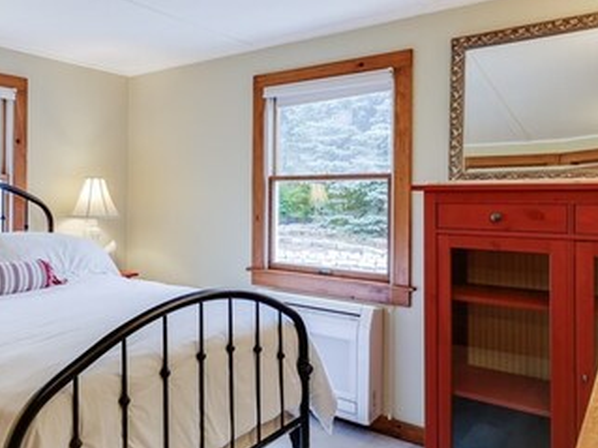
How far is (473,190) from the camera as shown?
7.67 feet

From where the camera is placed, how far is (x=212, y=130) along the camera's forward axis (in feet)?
12.5

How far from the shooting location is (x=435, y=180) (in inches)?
119

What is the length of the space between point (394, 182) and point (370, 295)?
2.18ft

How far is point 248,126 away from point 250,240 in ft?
2.56

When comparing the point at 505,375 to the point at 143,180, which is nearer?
the point at 505,375

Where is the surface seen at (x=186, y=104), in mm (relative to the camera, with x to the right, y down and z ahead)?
(-854, -902, 3921)

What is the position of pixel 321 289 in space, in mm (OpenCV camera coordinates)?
(114, 401, 3428)

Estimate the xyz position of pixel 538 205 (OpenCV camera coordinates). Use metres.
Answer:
(0.88, -0.08, 2.23)

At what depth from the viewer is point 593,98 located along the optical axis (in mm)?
2670

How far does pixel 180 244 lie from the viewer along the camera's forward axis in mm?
3978

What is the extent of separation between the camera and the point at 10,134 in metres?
3.38

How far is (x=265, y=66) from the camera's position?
11.7ft

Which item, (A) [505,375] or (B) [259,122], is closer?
(A) [505,375]

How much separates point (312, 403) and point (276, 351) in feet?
1.16

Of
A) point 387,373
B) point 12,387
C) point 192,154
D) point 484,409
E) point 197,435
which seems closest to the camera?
point 12,387

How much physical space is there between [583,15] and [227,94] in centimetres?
207

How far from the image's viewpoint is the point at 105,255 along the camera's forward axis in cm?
334

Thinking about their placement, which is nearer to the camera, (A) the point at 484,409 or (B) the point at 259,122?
(A) the point at 484,409

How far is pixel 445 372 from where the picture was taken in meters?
2.43

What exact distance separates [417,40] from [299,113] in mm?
859

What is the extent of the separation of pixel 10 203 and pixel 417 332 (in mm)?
2684

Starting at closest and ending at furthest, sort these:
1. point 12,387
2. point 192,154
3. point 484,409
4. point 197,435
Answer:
point 12,387, point 197,435, point 484,409, point 192,154
